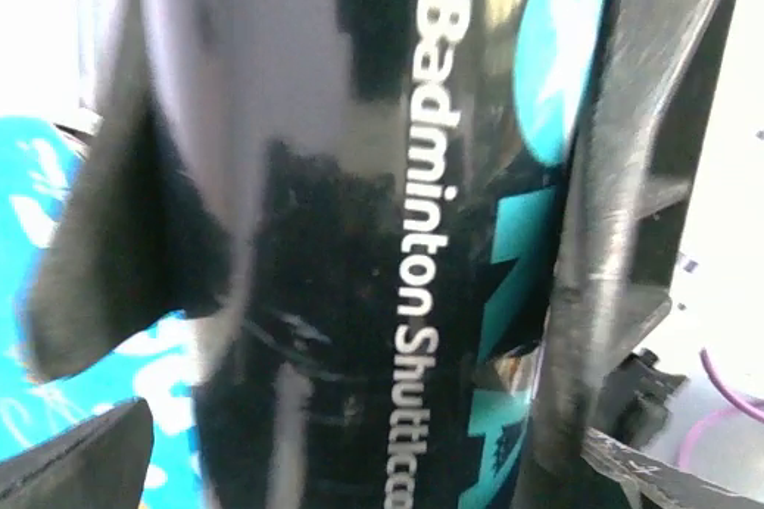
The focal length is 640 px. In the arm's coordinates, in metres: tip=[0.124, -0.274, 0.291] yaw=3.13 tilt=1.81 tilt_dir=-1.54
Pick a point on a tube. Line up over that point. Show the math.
Tube: at (358, 343)
Spot straight below the gripper: below the image
Offset right in the image: about -0.006 m
Offset up in the image: about -0.043 m, after correcting for the viewing angle (in raw pixels, the point is above the landing spot)
Image right, in the arm's axes = (cos(yaw), sin(yaw)) = (cos(3.13), sin(3.13)) = (-1.000, 0.012)
Image up, in the arm's axes = (-sin(yaw), cos(yaw)) = (-0.012, -1.000)
Move = offset right * image right + offset up * image up = -0.006 * (-1.000, 0.012) + (-0.043) * (-0.012, -1.000) = (0.007, 0.043) m
Goal = tip + move = (0.124, -0.274) + (0.007, 0.043) = (0.131, -0.231) m
Length of the move = sqrt(0.007^2 + 0.043^2) = 0.044 m
Lined up before moving (within 0.02 m)? 0.044 >= 0.02, so no
